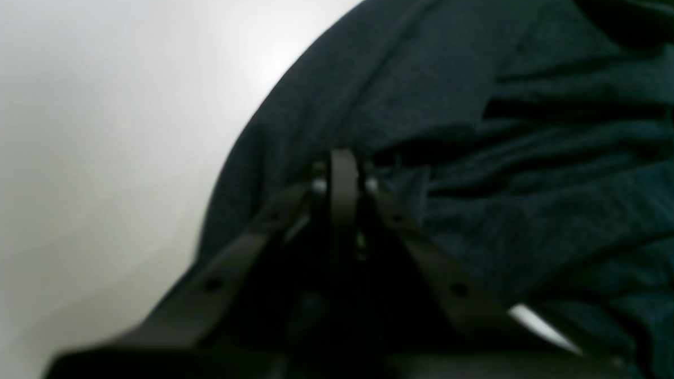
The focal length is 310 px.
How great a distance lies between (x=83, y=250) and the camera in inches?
4.11

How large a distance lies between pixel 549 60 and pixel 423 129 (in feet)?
0.29

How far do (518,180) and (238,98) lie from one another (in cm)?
13.3

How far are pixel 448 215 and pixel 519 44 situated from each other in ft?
0.34

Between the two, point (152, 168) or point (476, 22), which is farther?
point (476, 22)

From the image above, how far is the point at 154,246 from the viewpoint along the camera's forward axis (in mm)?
111

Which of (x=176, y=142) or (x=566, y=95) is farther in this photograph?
(x=566, y=95)

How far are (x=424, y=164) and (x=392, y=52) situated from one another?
0.173ft

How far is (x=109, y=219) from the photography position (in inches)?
4.24

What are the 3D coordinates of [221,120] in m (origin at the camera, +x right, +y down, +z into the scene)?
(-0.046, -0.027, 0.122)

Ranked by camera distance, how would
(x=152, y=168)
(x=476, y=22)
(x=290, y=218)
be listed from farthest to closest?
(x=476, y=22) > (x=152, y=168) > (x=290, y=218)

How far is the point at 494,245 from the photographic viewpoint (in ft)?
0.45

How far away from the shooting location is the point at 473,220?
0.446 feet

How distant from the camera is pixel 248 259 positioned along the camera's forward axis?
6.9cm

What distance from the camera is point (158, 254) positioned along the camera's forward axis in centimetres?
11.1

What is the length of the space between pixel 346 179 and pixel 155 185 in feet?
0.23

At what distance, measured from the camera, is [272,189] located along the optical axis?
0.381 feet

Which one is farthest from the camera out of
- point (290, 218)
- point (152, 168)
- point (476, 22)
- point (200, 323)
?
point (476, 22)

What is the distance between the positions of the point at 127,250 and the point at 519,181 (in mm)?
168

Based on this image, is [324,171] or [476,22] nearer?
[324,171]

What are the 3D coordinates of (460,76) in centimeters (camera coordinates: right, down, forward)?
(5.9, -5.4, 14.6)

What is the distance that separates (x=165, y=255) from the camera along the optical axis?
0.365 feet

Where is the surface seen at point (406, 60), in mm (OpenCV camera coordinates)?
(32, -59, 139)
